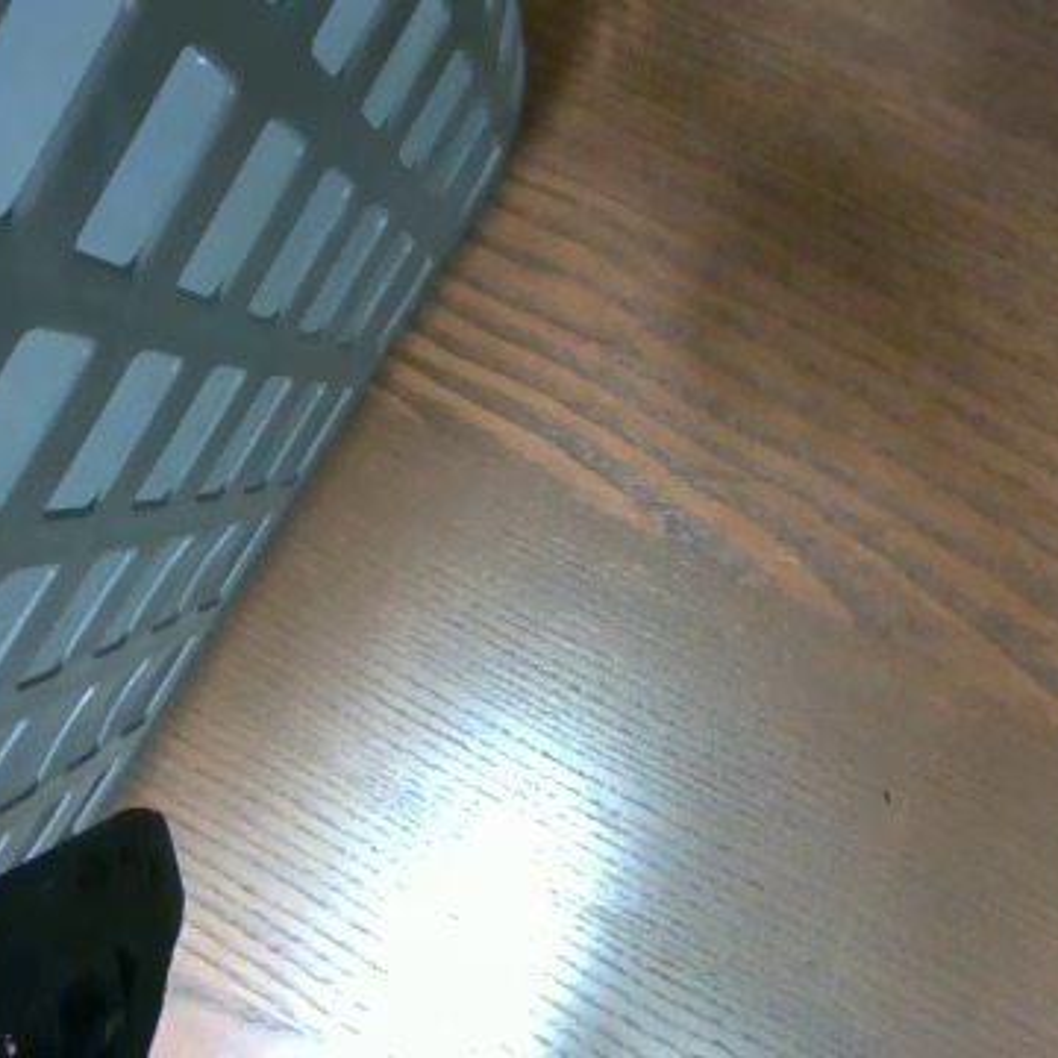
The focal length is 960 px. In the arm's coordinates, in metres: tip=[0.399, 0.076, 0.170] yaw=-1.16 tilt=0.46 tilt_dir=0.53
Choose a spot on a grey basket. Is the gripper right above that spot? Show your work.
Grey basket: at (77, 218)
Going straight down, the gripper lands at: (662, 648)
Offset right in the picture ≈ -0.060 m
Offset up in the picture ≈ 0.068 m
Picture right, in the arm's axes = (cos(yaw), sin(yaw)) = (cos(-1.16), sin(-1.16)) = (0.399, -0.917)
Picture up, in the arm's axes = (-sin(yaw), cos(yaw)) = (0.917, 0.399)
Move = offset right * picture right + offset up * picture up = -0.060 * (0.399, -0.917) + 0.068 * (0.917, 0.399) = (0.038, 0.082) m
New position = tip + move = (0.399, 0.076) + (0.038, 0.082) = (0.437, 0.158) m
Distance to move = sqrt(0.038^2 + 0.082^2) = 0.090 m
Lined up (within 0.02 m)? 0.090 >= 0.02, so no
